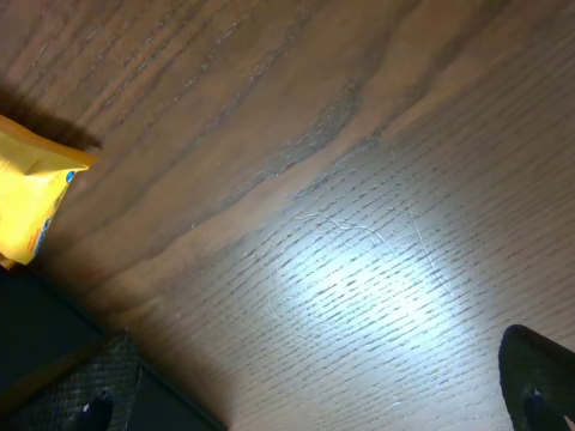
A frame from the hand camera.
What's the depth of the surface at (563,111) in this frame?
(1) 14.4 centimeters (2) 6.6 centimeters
(1)
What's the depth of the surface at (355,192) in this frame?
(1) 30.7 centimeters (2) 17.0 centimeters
(2)
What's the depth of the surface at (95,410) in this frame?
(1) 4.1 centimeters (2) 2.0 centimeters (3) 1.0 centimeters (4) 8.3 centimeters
(4)
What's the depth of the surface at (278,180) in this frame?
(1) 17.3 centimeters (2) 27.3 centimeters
(1)
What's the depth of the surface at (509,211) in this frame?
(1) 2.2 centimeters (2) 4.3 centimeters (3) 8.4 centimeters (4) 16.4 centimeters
(4)
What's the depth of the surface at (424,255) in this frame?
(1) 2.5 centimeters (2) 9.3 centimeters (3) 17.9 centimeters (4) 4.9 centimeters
(3)
